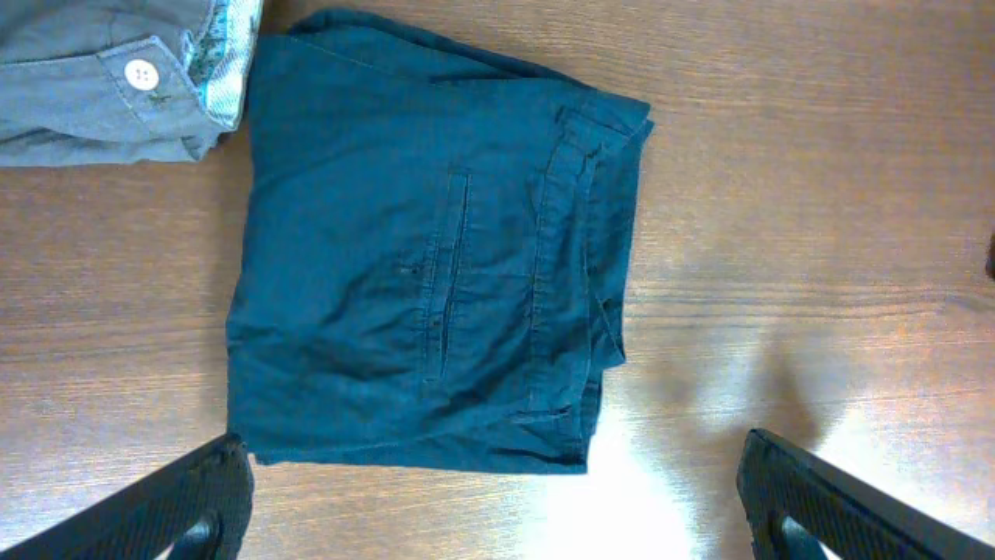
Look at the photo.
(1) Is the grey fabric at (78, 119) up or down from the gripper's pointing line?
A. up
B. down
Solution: A.
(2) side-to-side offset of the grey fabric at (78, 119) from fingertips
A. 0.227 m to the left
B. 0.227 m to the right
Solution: A.
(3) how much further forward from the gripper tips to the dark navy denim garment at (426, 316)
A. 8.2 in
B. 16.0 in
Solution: A.
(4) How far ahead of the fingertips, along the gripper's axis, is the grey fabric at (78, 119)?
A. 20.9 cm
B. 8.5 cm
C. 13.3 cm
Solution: A.
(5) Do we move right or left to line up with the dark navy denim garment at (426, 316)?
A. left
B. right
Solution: A.
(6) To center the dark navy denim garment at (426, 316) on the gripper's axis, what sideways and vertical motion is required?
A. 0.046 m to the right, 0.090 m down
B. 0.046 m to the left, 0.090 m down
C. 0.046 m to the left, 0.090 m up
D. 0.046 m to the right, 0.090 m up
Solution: B.
